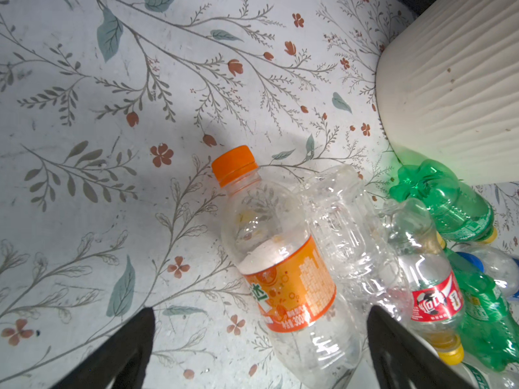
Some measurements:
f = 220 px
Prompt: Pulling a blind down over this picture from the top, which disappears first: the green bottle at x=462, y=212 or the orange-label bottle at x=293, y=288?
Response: the green bottle

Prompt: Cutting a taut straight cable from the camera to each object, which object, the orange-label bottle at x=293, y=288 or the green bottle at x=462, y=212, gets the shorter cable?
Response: the orange-label bottle

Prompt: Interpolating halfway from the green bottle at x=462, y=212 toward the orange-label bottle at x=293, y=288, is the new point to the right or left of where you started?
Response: left

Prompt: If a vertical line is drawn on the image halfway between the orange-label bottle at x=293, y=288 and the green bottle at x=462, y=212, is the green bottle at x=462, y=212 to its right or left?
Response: right

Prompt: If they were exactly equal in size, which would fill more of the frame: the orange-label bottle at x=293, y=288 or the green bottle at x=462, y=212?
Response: the orange-label bottle

